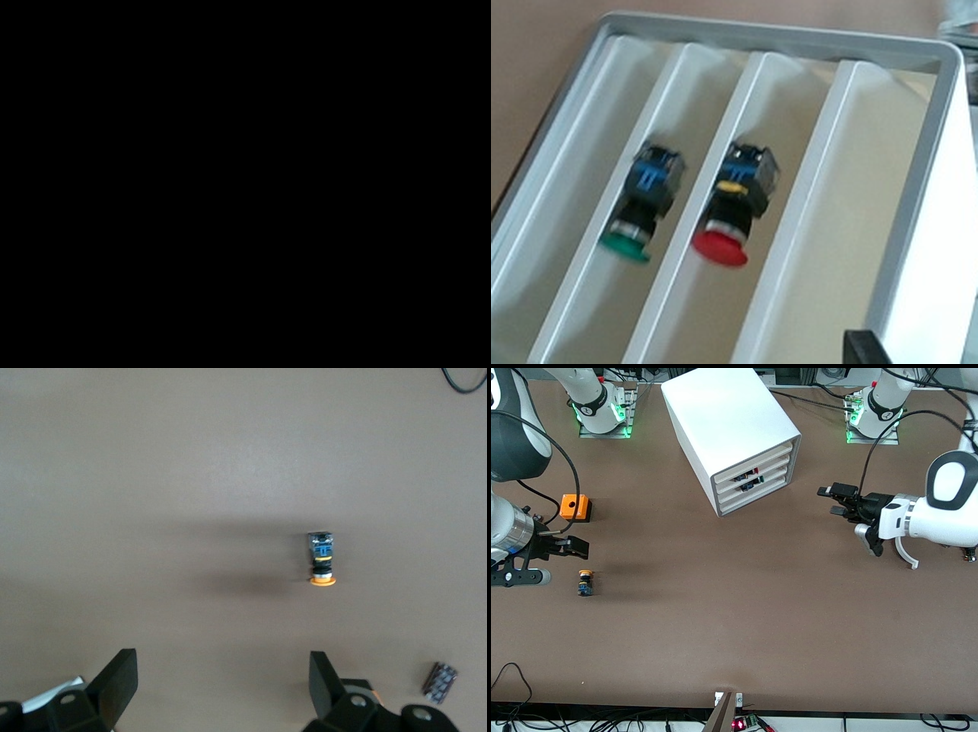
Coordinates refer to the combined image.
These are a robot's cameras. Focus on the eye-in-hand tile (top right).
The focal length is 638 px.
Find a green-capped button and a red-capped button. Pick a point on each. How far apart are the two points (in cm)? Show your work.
Green-capped button: at (640, 206), depth ≈ 43.4 cm
Red-capped button: at (735, 199), depth ≈ 41.3 cm
Difference in the image plane ≈ 6.3 cm
Depth difference = 43.4 - 41.3 = 2.1 cm
Distance = √(difference in the image plane² + depth difference²) = √(6.3² + 2.1²) = 6.6 cm
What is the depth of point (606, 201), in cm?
43.6
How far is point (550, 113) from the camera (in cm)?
49.2
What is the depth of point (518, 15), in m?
0.455
